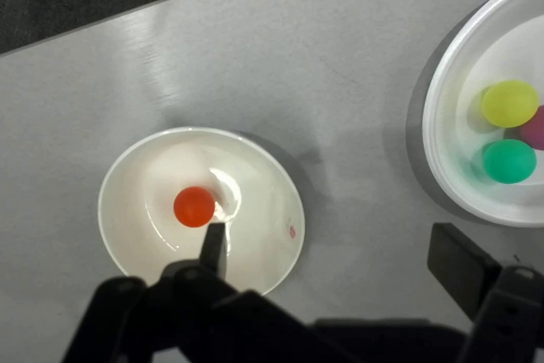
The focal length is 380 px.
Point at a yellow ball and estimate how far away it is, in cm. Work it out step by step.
Position in the image: (511, 101)
Endpoints: (510, 80), (510, 127)
Size in pixels = 127 − 80 = 47 px
True size ≈ 3.8 cm
Depth = focal length × true size / size in pixels = 380 × 3.8 / 47 = 30.7 cm
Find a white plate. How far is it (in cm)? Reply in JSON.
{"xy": [515, 43], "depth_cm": 31.7}
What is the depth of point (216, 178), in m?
0.372
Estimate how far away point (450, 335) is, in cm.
9.2
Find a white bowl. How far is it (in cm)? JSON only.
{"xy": [183, 158], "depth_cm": 36.1}
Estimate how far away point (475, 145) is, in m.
0.352
